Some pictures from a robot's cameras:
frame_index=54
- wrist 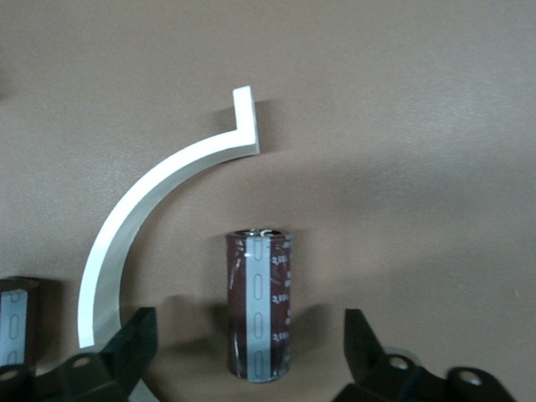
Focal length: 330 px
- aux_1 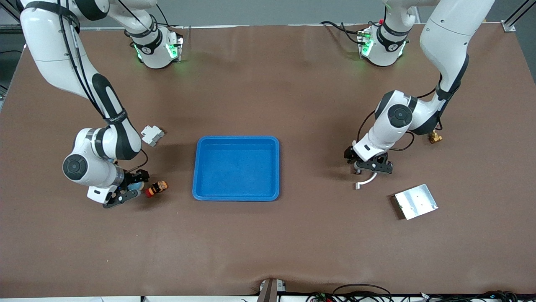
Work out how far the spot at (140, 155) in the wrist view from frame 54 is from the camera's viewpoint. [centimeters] Approx. 15.8 centimetres.
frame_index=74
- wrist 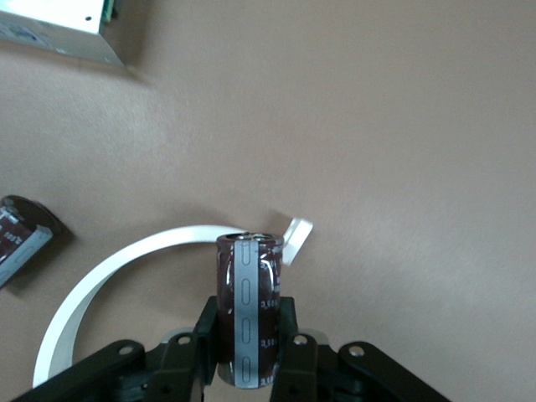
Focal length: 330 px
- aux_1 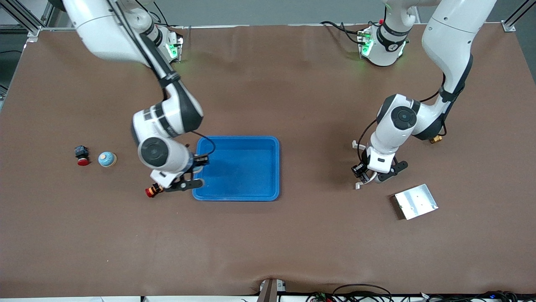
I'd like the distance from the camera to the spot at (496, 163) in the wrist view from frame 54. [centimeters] Approx. 15.9 centimetres.
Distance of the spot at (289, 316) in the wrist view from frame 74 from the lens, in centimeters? Approx. 14.1 centimetres.
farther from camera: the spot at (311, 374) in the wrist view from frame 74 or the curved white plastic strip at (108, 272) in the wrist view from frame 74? The curved white plastic strip at (108, 272) in the wrist view from frame 74.
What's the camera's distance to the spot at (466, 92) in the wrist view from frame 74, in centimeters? Approx. 20.9 centimetres.
